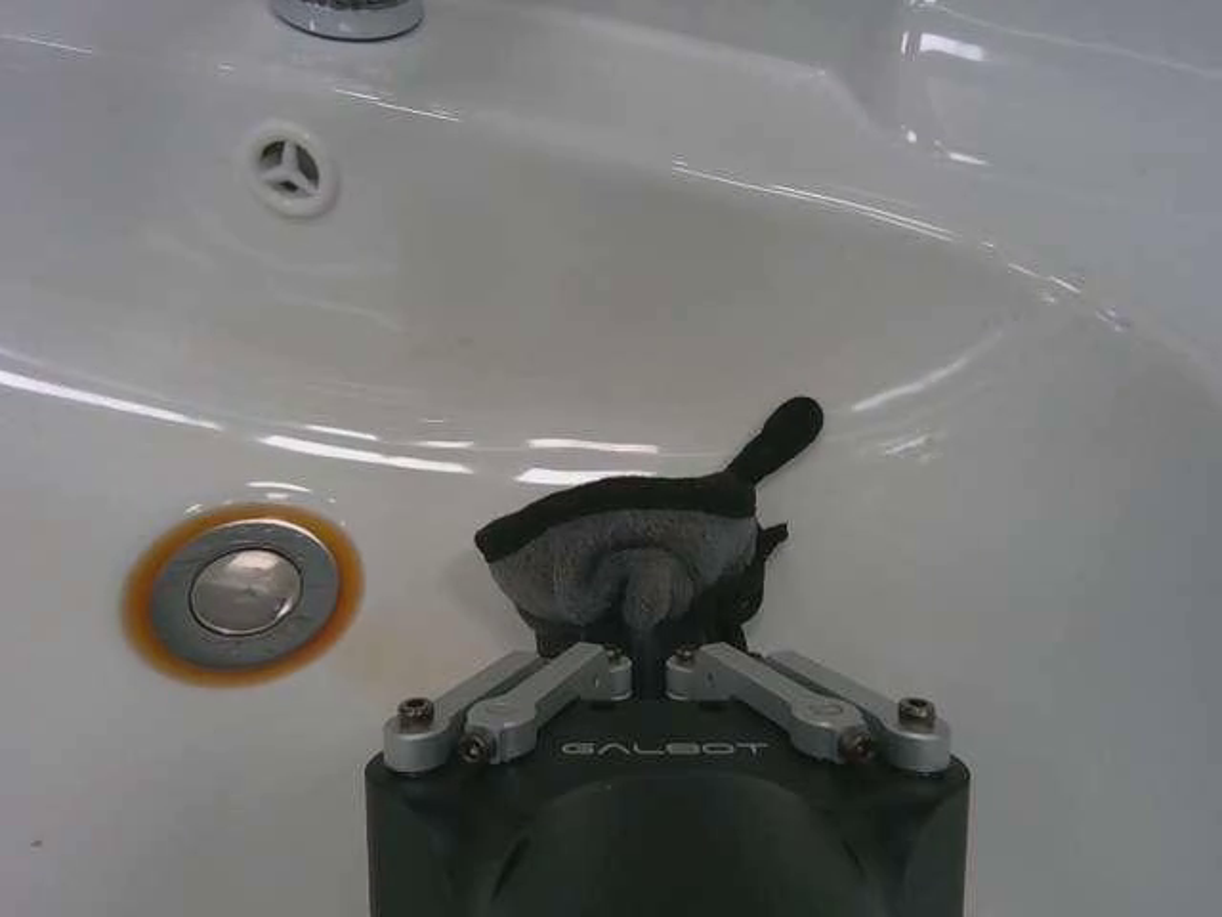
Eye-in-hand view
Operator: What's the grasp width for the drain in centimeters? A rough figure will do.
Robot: about 6 centimeters
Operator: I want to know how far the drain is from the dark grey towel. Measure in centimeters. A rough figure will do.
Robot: about 14 centimeters
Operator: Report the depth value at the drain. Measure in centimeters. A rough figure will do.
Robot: about 25 centimeters
